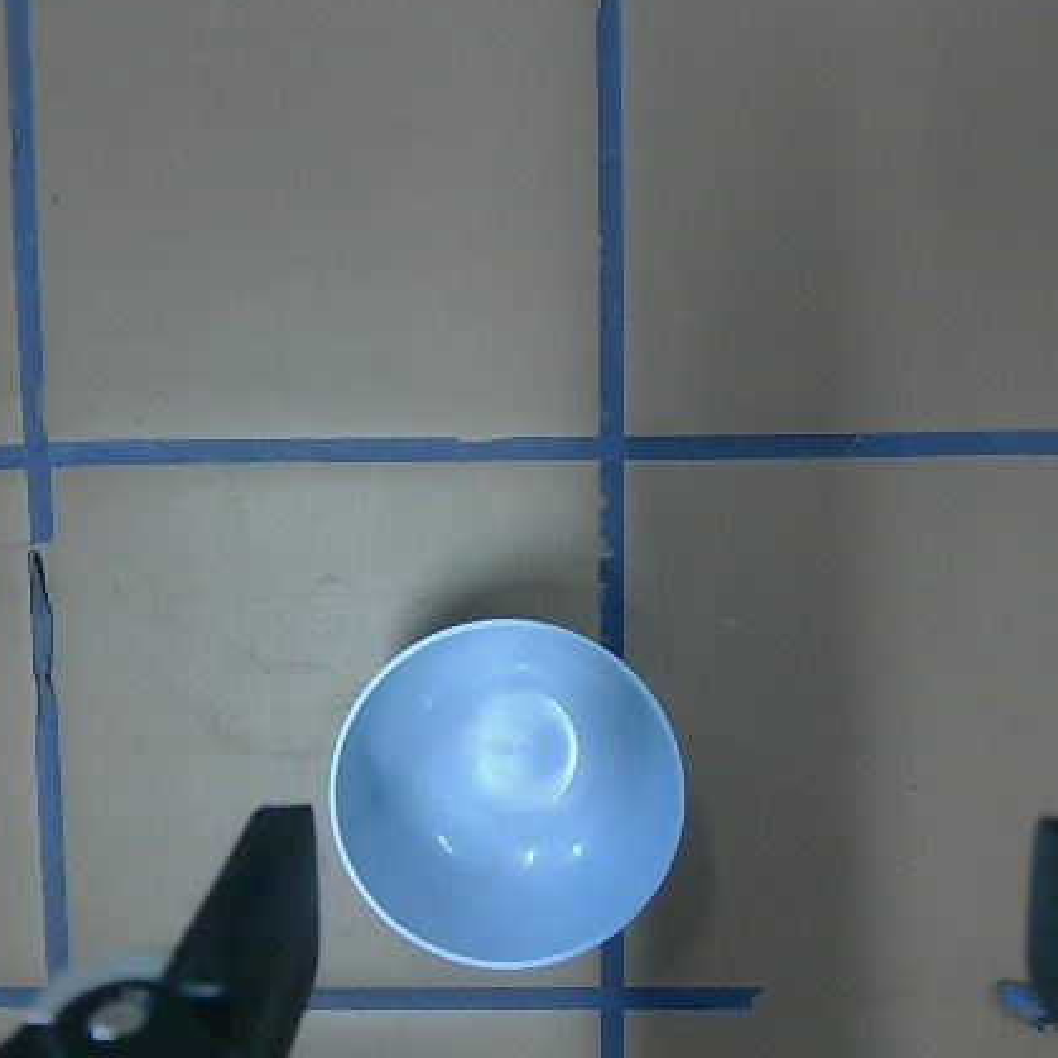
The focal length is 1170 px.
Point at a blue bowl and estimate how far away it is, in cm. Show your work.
Pixel: (508, 773)
Edges: (332, 794), (683, 794)
Apparent span = 683 − 332 = 351 px
Physical span ≈ 13.5 cm
Distance = focal length × physical span ÷ apparent span = 1170 × 13.5 ÷ 351 = 45.0 cm
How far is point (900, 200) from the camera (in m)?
0.48
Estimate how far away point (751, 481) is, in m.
0.49
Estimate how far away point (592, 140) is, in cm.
47.7
